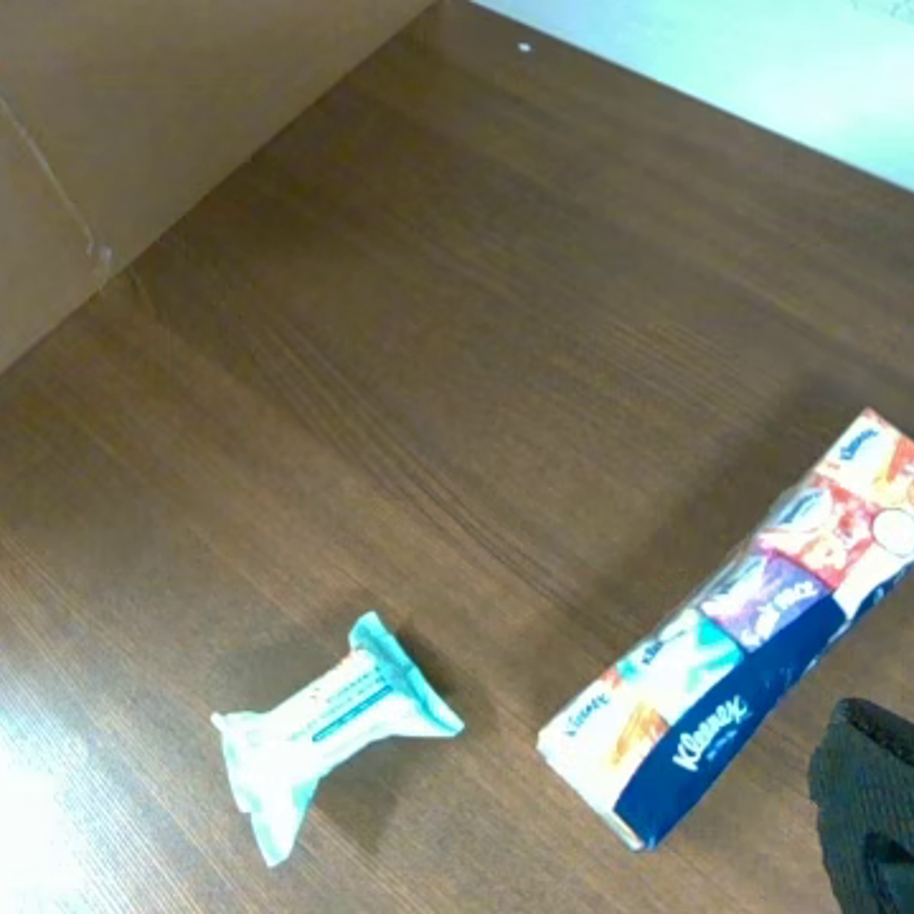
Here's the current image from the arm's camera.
Lining my fingers up with the long Kleenex tissue pack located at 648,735 takes a sideways move of eleven centimetres to the right.
Along the tool axis, the teal wipes packet located at 371,699 sits beyond the tool tip by twenty-seven centimetres.
The forward distance from the fingertips along the gripper's axis to the long Kleenex tissue pack is twenty-three centimetres.
